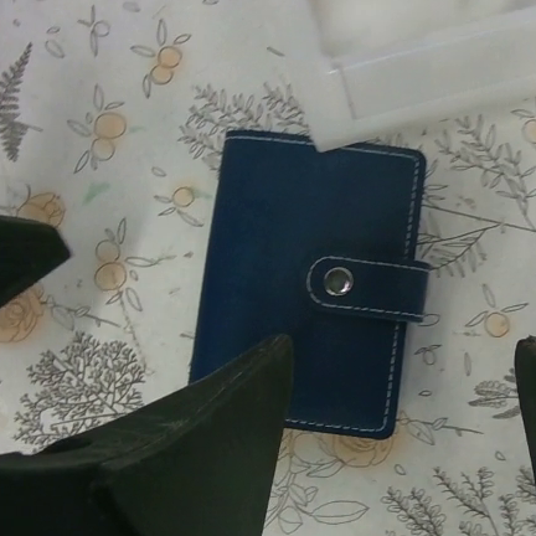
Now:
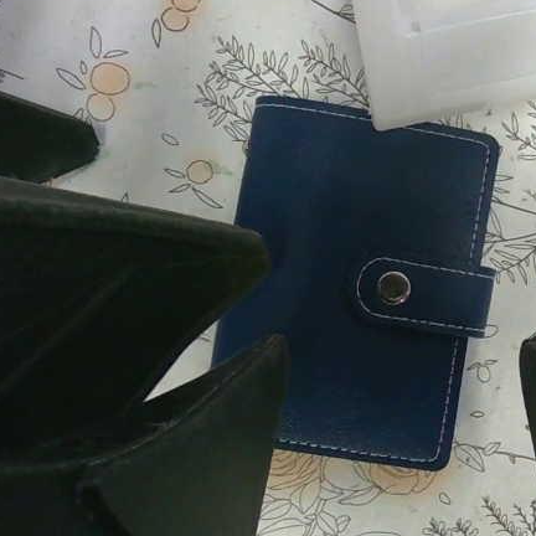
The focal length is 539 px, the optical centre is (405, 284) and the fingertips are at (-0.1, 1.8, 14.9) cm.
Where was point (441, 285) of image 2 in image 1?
[380, 277]
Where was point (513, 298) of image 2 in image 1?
[452, 290]
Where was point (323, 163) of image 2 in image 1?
[277, 182]
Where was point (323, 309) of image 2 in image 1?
[281, 303]
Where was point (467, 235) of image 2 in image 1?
[402, 235]
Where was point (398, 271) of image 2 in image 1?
[342, 266]
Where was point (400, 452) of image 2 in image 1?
[351, 423]
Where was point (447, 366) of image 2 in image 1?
[389, 348]
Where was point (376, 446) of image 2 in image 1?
[331, 418]
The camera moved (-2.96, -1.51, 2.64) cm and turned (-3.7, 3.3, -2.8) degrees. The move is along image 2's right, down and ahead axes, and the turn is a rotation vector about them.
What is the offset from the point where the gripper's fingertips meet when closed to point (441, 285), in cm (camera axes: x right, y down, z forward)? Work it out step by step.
In image 1: (380, 277)
Lens distortion: small
With the camera's turn undone = (380, 277) rotated by (3.7, -3.3, 2.8) degrees = (350, 240)
Parallax in x = 350 − 441 = -91 px
Pixels from centre = 350 − 405 = -55 px
Depth = (focal length × move right − pixels from centre × move ahead) ÷ parallax = (539 × (-2.96) − (-55) × 2.64) ÷ (-91) = (-1595.44 − (-145.2)) ÷ (-91) = -1450.24 ÷ (-91) = 15.9 cm
Right of the camera = (x − centre x) × depth ÷ focal length = (441 − 405) × 15.9 ÷ 539 = 1.1 cm
Down from the camera = (y − centre y) × depth ÷ focal length = (285 − 284) × 15.9 ÷ 539 = 0.0 cm
From the fingertips = (right, down, depth) − fingertips = (1.1, 0.0, 15.9) − (-0.1, 1.8, 14.9) = (1.2, -1.8, 1.0) cm
Between the fingers? no
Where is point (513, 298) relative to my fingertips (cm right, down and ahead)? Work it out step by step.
In image 1: (452, 290)
Lens distortion: small
With the camera's turn undone = (452, 290) rotated by (3.7, -3.3, 2.8) degrees = (421, 257)
Parallax in x = 421 − 513 = -92 px
Pixels from centre = 421 − 405 = 16 px
Depth = (focal length × move right − pixels from centre × move ahead) ÷ parallax = (539 × (-2.96) − 16 × 2.64) ÷ (-92) = (-1595.44 − 42.24) ÷ (-92) = -1637.68 ÷ (-92) = 17.8 cm
Right of the camera = (x − centre x) × depth ÷ focal length = (513 − 405) × 17.8 ÷ 539 = 3.6 cm
Down from the camera = (y − centre y) × depth ÷ focal length = (298 − 284) × 17.8 ÷ 539 = 0.5 cm
From the fingertips = (right, down, depth) − fingertips = (3.6, 0.5, 17.8) − (-0.1, 1.8, 14.9) = (3.7, -1.3, 2.9) cm
Between the fingers? no
